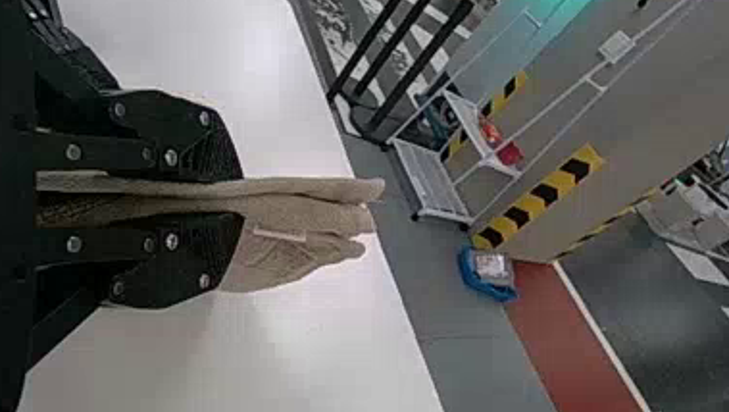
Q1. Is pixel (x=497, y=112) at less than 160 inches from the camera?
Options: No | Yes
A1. Yes

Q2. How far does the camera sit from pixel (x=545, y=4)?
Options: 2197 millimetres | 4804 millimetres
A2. 2197 millimetres

